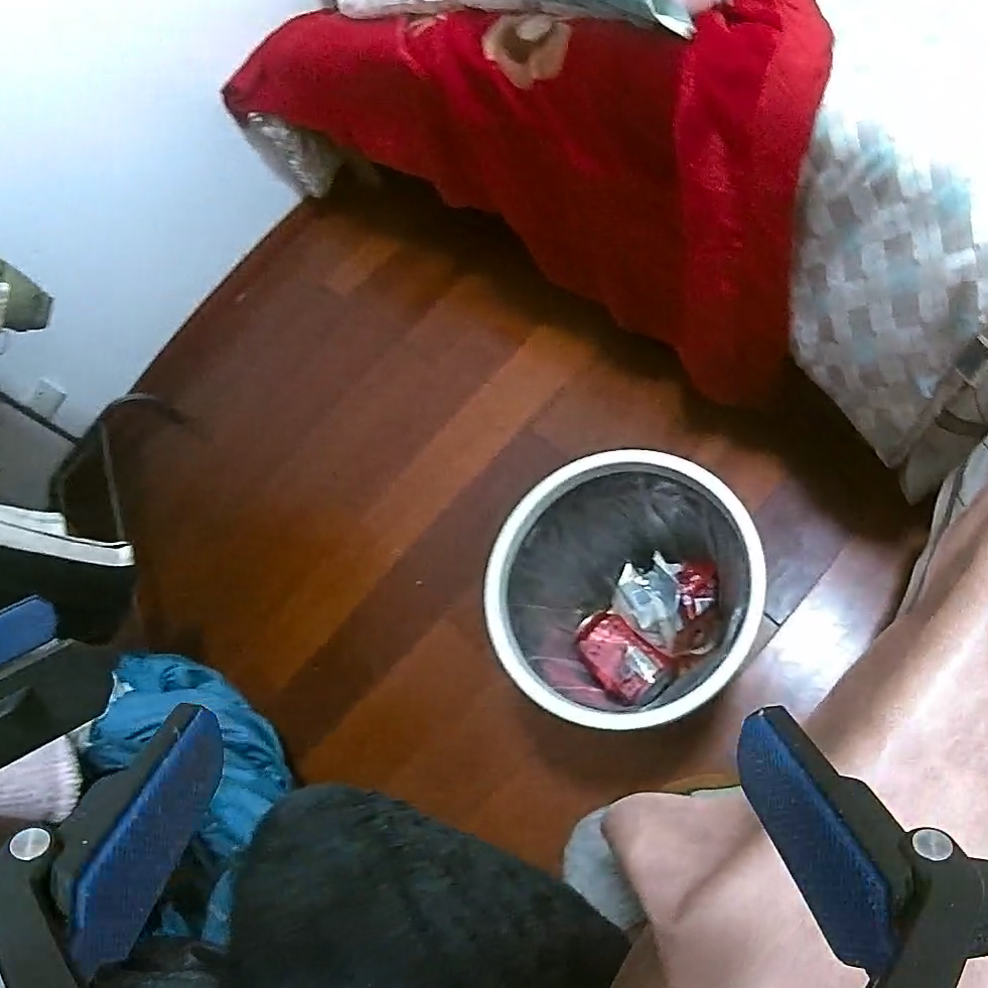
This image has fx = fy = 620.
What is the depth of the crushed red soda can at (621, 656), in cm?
65.9
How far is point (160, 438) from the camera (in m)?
1.370
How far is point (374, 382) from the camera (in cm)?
112.5
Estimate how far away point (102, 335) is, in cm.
130.4
